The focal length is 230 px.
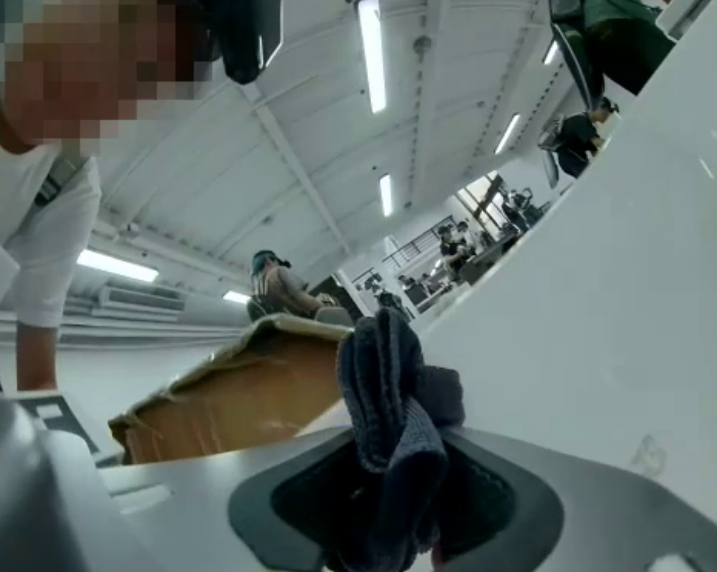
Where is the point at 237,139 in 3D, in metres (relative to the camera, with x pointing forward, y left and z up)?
(2.124, 1.247, 1.473)

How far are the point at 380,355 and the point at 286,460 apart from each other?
0.187 feet

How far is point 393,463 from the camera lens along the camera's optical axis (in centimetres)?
7.0

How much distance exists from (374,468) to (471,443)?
0.039 meters

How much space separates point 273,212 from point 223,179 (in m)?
0.971

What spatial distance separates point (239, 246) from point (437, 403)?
12.972ft

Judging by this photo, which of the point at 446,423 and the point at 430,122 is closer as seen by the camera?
the point at 446,423

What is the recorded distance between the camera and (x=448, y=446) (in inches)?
2.84

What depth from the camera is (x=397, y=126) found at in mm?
3055

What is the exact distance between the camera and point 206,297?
3736 mm

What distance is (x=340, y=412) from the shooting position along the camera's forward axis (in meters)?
0.152

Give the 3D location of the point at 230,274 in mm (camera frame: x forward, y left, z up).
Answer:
(3625, 2049, 210)

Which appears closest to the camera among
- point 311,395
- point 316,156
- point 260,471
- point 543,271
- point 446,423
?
point 260,471

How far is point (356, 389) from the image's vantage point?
0.321 ft

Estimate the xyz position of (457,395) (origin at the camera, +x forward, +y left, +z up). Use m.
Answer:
(0.094, -0.045, -0.051)

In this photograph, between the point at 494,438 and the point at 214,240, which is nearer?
the point at 494,438

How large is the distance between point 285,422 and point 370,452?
0.171 m

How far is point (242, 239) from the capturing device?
3418mm

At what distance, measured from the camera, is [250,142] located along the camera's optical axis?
7.326 feet

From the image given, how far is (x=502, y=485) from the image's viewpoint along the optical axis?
0.046 metres

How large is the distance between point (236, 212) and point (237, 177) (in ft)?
1.811

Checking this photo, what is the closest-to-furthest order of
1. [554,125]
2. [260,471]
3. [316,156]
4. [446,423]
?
[260,471]
[446,423]
[554,125]
[316,156]

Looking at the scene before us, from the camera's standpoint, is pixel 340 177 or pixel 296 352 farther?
pixel 340 177
